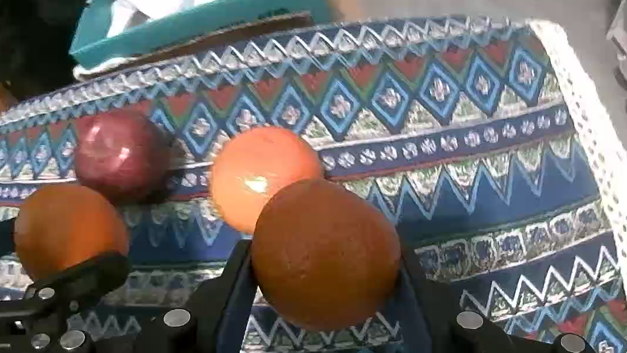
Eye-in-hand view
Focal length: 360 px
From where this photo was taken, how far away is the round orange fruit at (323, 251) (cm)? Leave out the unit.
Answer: 9
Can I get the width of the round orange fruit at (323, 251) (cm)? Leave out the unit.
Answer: 4
